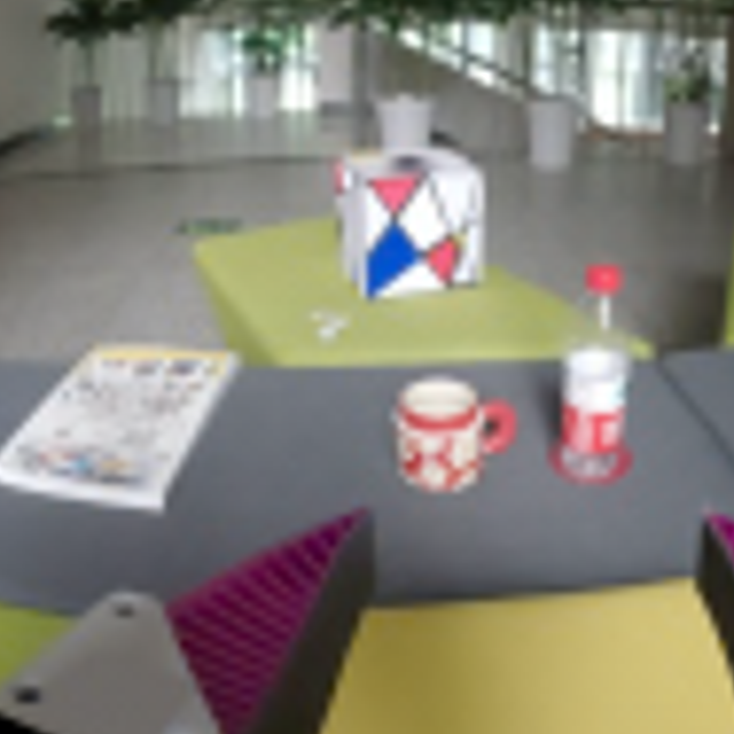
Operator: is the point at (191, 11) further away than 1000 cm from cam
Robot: no
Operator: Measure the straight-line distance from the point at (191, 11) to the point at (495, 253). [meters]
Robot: 4.573 m
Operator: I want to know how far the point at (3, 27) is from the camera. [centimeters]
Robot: 486.4 cm
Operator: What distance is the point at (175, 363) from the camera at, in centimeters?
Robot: 94.4 cm
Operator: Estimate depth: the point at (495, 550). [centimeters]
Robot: 61.6 cm
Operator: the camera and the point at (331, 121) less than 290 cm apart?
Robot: no
